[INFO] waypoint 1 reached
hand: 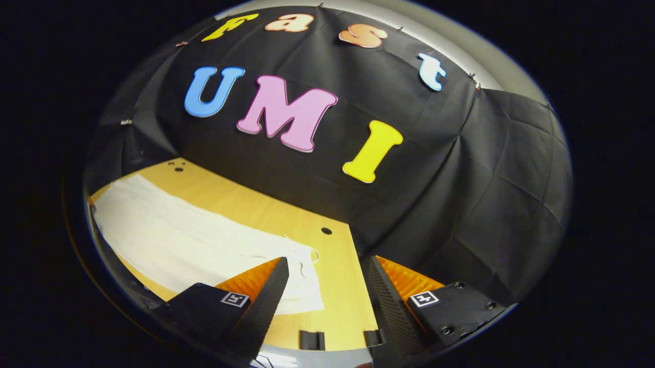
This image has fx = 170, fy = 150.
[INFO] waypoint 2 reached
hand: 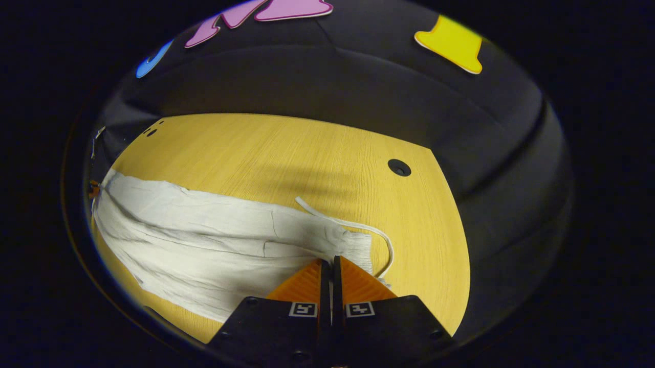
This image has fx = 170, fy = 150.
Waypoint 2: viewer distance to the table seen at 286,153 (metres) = 0.328
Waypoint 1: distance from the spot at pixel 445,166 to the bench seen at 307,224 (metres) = 0.834
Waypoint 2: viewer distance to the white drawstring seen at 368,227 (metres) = 0.225
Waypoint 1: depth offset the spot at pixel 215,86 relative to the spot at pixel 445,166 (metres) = -0.260
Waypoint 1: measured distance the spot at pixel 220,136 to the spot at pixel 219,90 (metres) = 0.277
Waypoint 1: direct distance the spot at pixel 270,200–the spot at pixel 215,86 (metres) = 0.750
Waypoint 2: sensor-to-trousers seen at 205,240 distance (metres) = 0.150
